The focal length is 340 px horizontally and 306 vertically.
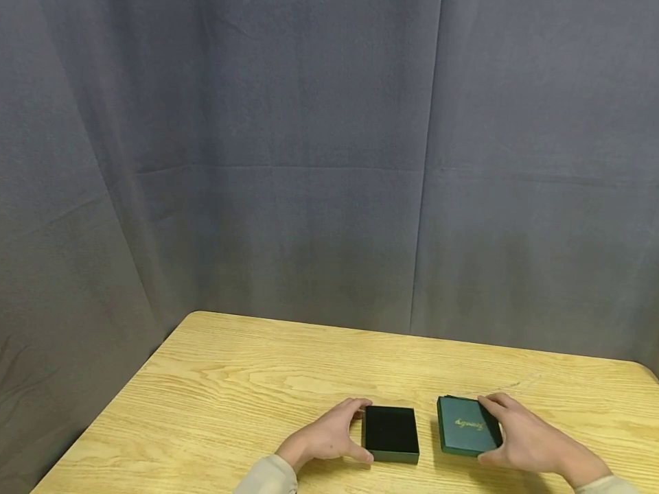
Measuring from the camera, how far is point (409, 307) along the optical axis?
71.5 cm

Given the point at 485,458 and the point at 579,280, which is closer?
the point at 485,458

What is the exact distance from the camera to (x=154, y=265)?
691 mm

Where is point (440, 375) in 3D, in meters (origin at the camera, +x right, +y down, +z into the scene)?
(0.212, 0.273, 0.655)

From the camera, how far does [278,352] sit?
2.330 ft

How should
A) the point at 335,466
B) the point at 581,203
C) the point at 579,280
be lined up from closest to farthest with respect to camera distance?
the point at 335,466 → the point at 581,203 → the point at 579,280

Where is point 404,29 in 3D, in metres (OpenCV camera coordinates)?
(0.106, -0.339, 0.485)

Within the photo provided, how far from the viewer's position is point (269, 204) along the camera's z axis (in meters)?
0.658

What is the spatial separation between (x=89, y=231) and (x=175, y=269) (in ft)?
0.819

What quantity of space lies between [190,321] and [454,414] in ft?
1.923

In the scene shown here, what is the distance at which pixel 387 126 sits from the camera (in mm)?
548

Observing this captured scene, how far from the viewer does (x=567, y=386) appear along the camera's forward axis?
629 mm

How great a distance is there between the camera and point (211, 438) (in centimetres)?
54.8

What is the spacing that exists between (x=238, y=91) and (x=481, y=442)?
69.1cm

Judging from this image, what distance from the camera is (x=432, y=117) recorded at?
53.3cm

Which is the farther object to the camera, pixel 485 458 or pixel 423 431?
pixel 423 431

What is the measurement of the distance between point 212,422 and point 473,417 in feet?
1.365

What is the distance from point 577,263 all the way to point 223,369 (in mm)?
691

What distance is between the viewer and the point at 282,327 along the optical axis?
0.782 m

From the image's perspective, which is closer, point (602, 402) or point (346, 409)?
point (346, 409)

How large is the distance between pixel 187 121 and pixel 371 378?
1.995 ft

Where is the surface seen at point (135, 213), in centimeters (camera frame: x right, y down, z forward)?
(-34.1, -6.5, 61.6)

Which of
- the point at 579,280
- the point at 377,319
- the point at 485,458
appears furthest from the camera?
the point at 377,319
